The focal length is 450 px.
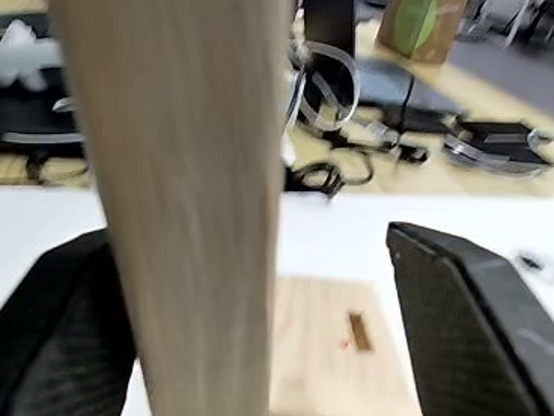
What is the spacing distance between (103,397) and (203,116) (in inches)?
1.93

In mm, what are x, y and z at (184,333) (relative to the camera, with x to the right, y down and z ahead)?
(-14, 19, 68)

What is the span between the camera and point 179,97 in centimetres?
5.0

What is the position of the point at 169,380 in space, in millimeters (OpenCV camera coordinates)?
(-18, 28, 74)

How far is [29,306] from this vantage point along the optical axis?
0.06 m

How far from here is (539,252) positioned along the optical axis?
49.5cm

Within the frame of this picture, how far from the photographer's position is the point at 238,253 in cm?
6.1

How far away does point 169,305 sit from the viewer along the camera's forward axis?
6.4cm

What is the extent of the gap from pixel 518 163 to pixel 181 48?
0.73 meters

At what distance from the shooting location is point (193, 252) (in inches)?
2.36

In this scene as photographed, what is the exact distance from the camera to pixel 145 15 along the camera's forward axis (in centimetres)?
4.6

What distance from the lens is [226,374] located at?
0.244 ft

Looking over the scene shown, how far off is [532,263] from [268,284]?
1.612 ft

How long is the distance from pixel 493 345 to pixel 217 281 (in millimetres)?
37

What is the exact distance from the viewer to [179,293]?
2.48 inches

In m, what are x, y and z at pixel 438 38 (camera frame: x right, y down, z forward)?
(0.418, -0.437, 1.195)

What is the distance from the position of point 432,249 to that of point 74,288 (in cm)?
5.7
